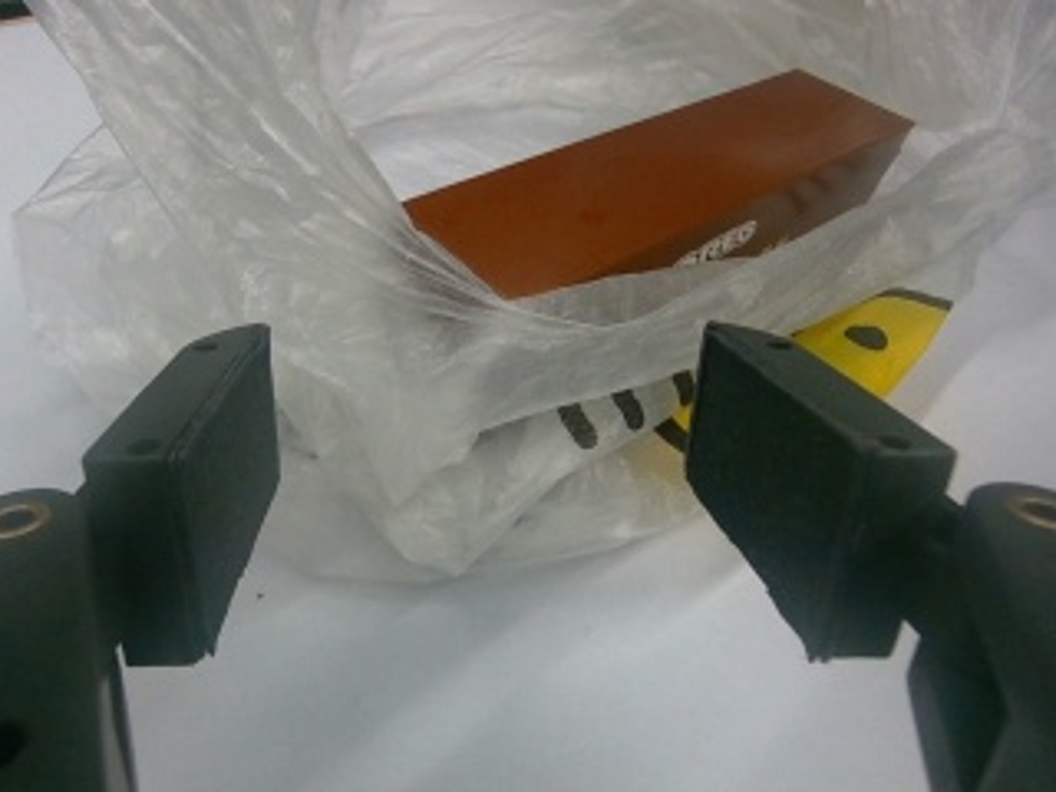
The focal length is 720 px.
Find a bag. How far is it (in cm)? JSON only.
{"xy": [476, 404], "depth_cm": 14.5}
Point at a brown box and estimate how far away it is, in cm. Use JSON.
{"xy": [697, 186], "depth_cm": 20.5}
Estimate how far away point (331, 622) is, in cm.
16.7
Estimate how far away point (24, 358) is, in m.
0.216
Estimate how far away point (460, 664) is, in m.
0.162
